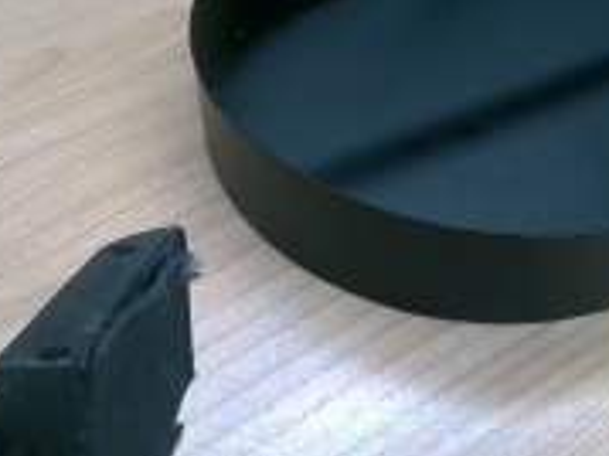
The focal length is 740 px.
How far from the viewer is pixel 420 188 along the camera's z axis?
19.0cm

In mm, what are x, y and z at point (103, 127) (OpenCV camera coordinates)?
(-55, -28, 209)

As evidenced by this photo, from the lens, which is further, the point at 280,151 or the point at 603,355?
the point at 280,151

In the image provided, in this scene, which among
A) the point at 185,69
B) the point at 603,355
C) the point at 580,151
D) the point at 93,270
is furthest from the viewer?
the point at 185,69

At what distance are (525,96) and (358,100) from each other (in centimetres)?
4.9

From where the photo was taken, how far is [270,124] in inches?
8.12

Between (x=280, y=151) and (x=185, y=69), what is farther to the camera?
(x=185, y=69)

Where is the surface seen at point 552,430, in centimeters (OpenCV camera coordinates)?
(5.0, 4.1, 14.6)

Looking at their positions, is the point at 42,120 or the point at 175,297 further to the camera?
the point at 42,120

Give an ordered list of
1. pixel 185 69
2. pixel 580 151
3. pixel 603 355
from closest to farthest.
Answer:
1. pixel 603 355
2. pixel 580 151
3. pixel 185 69

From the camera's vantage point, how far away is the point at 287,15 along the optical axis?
9.39 inches

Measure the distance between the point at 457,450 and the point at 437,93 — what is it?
11.0cm

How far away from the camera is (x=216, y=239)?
18.1 cm

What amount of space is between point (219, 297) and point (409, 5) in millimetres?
128

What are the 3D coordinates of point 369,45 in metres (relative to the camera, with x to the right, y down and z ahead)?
(0.020, -0.056, 0.229)

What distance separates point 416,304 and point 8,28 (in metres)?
0.163

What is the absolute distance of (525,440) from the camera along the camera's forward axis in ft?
0.477

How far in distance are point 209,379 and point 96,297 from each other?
0.253 feet

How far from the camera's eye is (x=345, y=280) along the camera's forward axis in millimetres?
167

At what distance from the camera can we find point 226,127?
0.166 metres

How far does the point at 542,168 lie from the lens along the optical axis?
0.638ft

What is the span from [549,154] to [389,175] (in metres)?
0.045

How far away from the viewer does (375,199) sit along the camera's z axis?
0.616 ft
